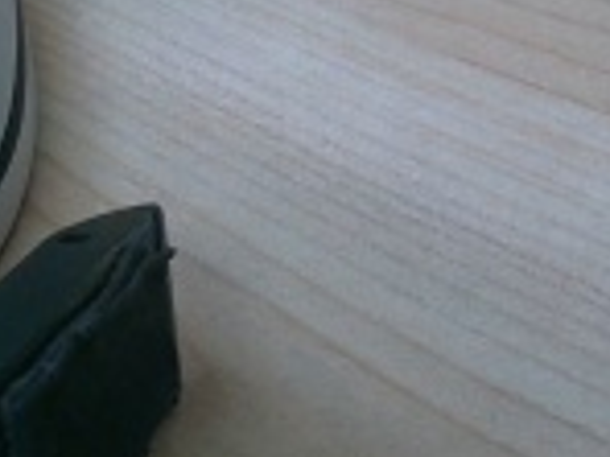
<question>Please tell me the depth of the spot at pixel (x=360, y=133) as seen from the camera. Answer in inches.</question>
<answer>4.8 inches</answer>
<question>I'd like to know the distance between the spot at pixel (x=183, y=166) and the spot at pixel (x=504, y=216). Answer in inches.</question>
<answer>1.7 inches</answer>
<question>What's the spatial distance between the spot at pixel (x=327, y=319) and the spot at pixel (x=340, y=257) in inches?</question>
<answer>0.3 inches</answer>
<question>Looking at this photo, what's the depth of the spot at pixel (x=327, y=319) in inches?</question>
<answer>4.4 inches</answer>
